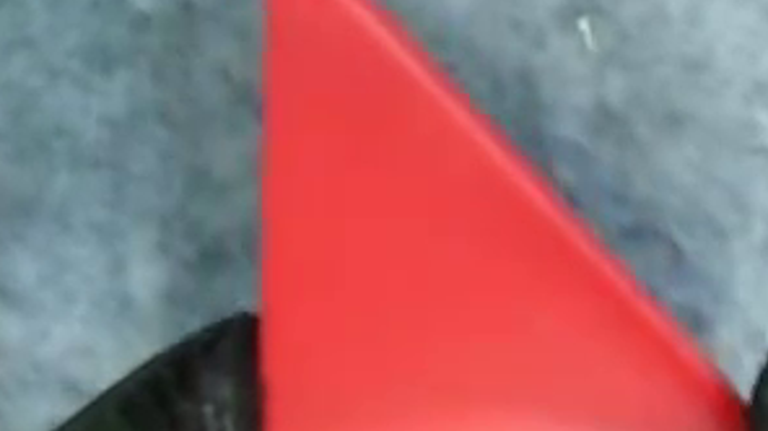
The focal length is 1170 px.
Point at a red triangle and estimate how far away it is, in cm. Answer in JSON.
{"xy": [486, 408], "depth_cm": 11.5}
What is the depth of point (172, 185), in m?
0.128
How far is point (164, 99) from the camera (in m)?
0.125
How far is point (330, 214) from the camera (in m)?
0.112
